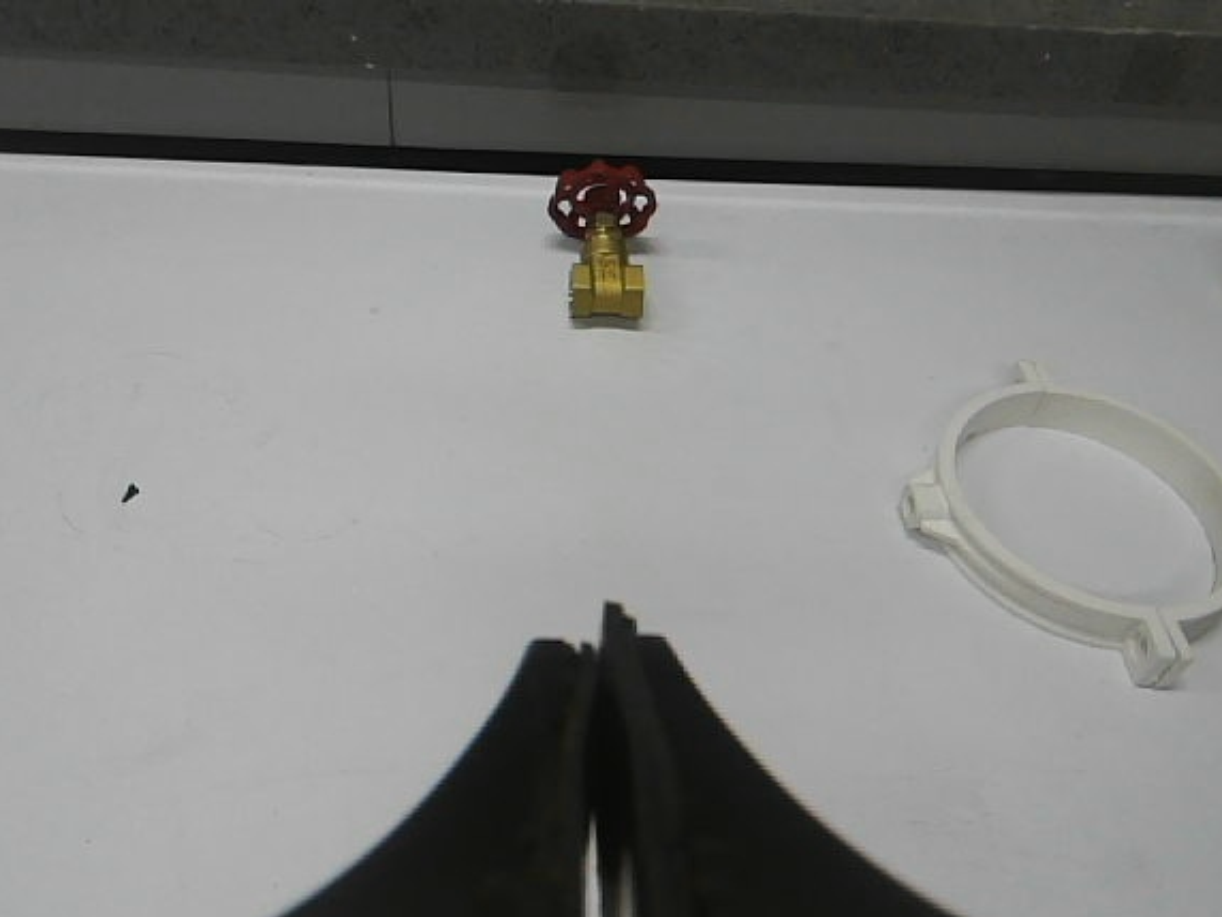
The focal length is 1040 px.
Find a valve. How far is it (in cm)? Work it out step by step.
Position in the image: (603, 204)
Endpoints: (601, 161), (601, 313)
Size in the image = 313 − 161 = 152 px
True size ≈ 7.2 cm
Depth = focal length × true size ÷ size in the image = 1040 × 7.2 ÷ 152 = 49.3 cm
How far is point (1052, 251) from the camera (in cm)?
55.0
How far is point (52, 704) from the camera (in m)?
0.344
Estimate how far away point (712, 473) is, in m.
0.433
